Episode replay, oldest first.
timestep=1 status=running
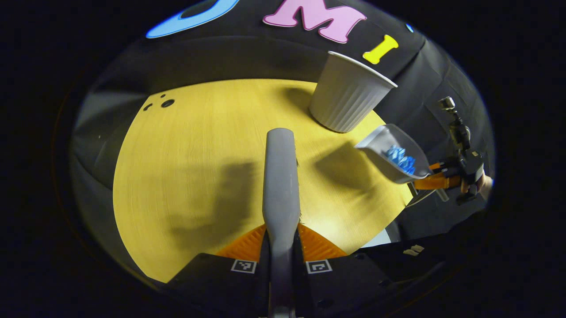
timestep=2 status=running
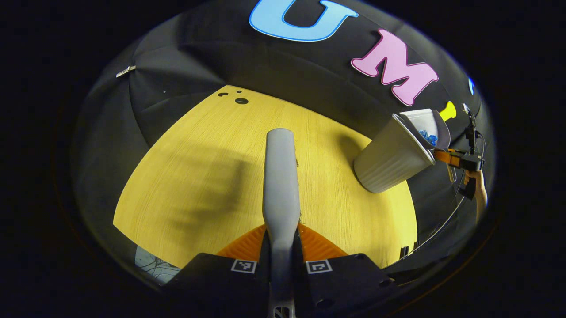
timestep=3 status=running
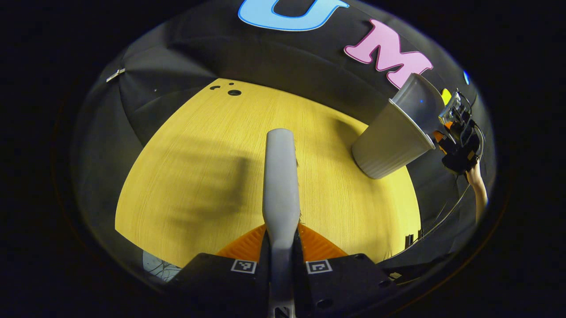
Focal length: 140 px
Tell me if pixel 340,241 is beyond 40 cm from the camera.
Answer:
No.
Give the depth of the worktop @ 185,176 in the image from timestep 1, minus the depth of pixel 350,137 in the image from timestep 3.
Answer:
-28.1 cm.
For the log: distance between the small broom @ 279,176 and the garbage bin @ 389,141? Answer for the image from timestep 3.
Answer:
35.4 cm.
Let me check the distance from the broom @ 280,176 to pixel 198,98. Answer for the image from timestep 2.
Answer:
73.9 cm.
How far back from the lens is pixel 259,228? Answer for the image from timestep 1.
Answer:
12.8 cm.
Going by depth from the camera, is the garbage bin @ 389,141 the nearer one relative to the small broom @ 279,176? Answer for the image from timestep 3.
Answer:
No.
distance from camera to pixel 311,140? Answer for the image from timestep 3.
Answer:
43.9 cm.
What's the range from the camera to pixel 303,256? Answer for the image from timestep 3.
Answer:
8.0 cm.
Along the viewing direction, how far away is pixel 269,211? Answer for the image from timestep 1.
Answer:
11.6 cm.
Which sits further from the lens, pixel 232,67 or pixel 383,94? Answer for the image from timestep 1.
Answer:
Pixel 232,67.
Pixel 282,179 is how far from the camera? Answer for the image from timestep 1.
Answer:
13.0 cm.
